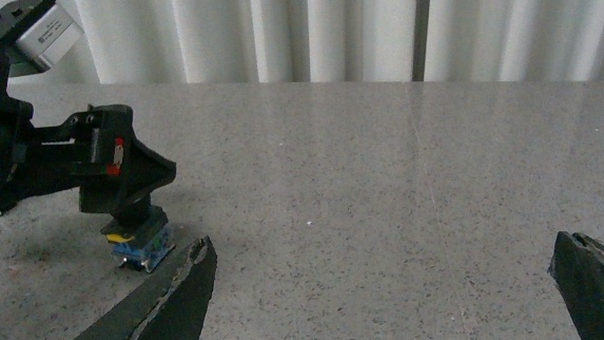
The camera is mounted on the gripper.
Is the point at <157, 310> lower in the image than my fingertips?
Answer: yes
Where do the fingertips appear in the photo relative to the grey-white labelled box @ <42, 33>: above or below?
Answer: below
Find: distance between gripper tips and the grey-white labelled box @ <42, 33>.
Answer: 9.4 inches
